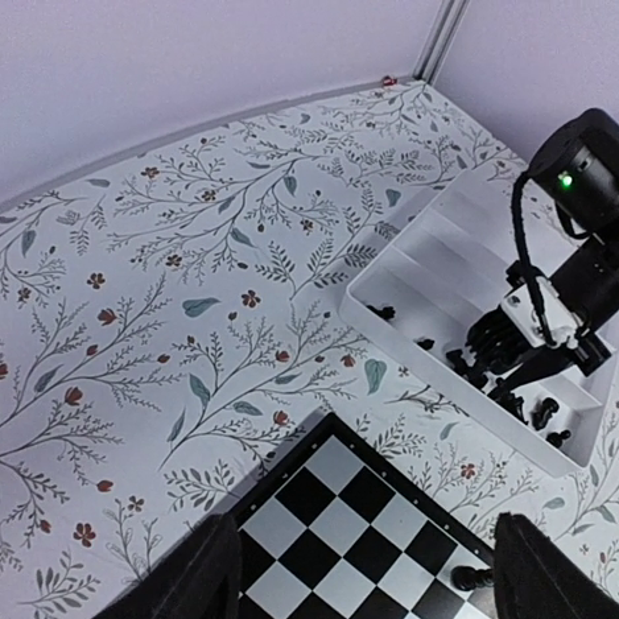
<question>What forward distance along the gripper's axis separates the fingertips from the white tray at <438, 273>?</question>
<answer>around 37 centimetres</answer>
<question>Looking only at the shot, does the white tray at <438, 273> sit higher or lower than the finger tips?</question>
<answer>higher</answer>
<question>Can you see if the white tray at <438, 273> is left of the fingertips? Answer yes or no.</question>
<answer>no</answer>
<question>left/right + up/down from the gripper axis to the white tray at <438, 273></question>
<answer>7 centimetres to the right and 8 centimetres down</answer>
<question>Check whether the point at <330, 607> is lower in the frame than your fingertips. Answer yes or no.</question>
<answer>yes</answer>
